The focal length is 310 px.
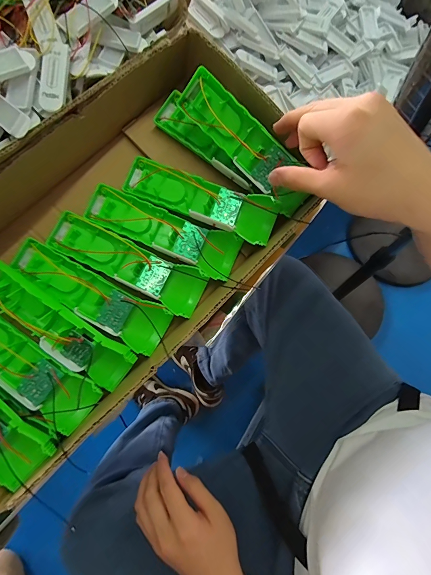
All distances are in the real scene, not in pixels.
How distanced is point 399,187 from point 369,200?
20 millimetres

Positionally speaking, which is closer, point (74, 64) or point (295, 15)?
point (74, 64)

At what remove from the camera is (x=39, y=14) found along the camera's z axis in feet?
0.880

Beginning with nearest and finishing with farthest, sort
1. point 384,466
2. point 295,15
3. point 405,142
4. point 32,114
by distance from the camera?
1. point 405,142
2. point 32,114
3. point 384,466
4. point 295,15

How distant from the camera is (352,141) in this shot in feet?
0.709

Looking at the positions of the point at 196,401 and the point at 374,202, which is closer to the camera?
the point at 374,202

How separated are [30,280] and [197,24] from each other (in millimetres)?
338

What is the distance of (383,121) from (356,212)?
6.4 cm

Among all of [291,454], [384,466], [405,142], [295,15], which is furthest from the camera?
[291,454]

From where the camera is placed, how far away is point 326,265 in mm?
1073

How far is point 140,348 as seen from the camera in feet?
1.020

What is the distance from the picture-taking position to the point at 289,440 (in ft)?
1.561

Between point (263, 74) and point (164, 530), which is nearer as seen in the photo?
point (164, 530)

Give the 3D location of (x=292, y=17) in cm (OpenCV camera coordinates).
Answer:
(9.3, -32.5, 37.9)

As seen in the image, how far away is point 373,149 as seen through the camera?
0.702ft

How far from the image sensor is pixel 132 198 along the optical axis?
0.329 metres

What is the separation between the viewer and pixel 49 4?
27.0 cm

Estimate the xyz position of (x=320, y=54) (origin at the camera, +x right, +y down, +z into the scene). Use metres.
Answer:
(0.133, -0.294, 0.397)

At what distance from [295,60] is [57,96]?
28.7 centimetres

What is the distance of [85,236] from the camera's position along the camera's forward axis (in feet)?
1.070

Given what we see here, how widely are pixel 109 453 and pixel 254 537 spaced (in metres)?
0.431

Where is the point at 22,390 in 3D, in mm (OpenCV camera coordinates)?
(-174, 93, 285)

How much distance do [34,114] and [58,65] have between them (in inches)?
1.79
